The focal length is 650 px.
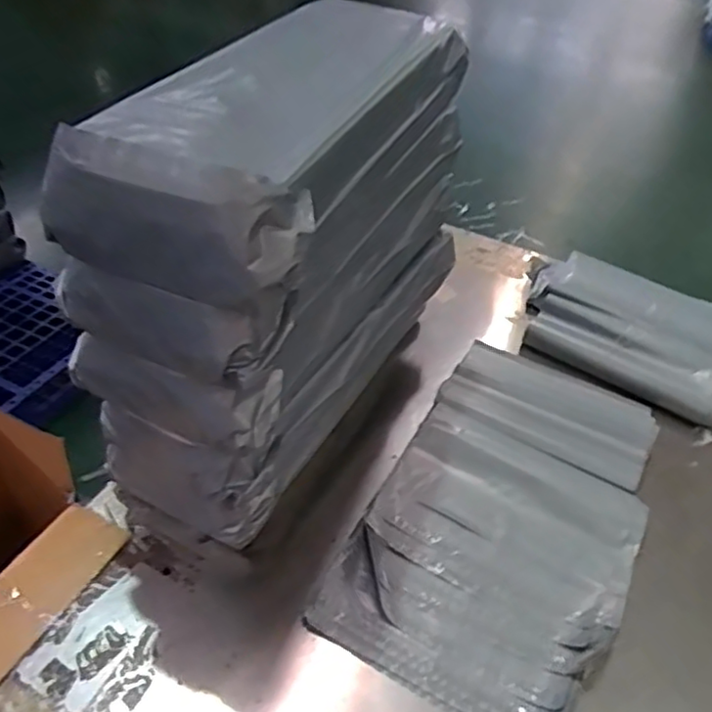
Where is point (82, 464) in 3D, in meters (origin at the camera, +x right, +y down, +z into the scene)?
(-0.829, 0.328, 1.972)

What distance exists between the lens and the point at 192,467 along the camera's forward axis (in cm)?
77.1

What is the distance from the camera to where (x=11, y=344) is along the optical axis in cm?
198.2

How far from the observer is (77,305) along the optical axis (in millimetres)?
663

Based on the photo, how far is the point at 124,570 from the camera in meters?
0.841

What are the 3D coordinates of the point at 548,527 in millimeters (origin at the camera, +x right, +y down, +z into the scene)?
(276, 247, 937)

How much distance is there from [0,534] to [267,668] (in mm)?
478

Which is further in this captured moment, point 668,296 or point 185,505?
point 668,296

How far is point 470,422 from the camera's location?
1.051 metres

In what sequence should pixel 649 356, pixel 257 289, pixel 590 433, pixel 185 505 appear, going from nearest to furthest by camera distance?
1. pixel 257 289
2. pixel 185 505
3. pixel 590 433
4. pixel 649 356

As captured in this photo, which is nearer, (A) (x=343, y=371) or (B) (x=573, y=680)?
(B) (x=573, y=680)

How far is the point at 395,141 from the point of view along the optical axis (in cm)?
76.4

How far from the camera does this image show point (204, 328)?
0.601m

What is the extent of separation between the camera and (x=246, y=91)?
68.7cm

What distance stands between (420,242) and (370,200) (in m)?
0.320

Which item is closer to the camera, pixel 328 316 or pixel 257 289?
pixel 257 289

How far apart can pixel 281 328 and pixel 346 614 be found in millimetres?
409

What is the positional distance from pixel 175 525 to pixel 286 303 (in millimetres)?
454

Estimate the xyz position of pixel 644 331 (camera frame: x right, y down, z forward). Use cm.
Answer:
(53.6, -4.6, 121.8)

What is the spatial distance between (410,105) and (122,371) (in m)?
0.457

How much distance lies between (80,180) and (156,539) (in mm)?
521

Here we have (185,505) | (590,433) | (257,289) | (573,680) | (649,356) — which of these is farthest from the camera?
(649,356)

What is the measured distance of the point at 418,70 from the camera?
0.823 m
